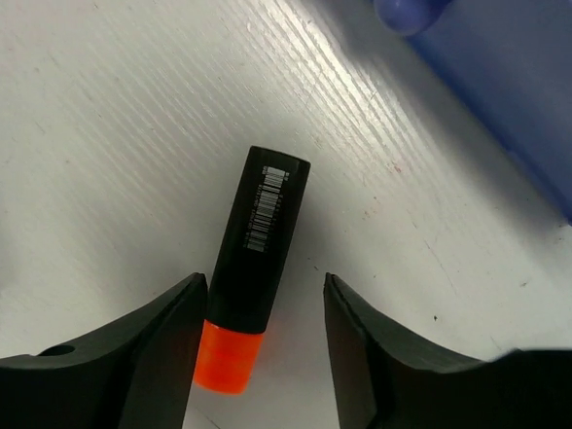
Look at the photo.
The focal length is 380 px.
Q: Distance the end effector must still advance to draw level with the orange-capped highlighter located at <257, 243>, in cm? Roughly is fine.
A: 1 centimeter.
